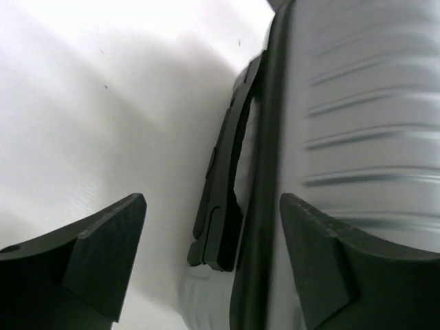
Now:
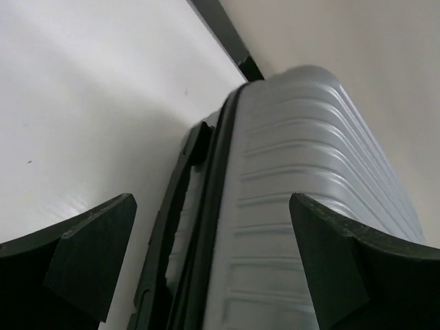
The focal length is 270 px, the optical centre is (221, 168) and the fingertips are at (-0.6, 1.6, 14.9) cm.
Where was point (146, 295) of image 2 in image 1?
[215, 212]
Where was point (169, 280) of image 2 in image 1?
[238, 199]
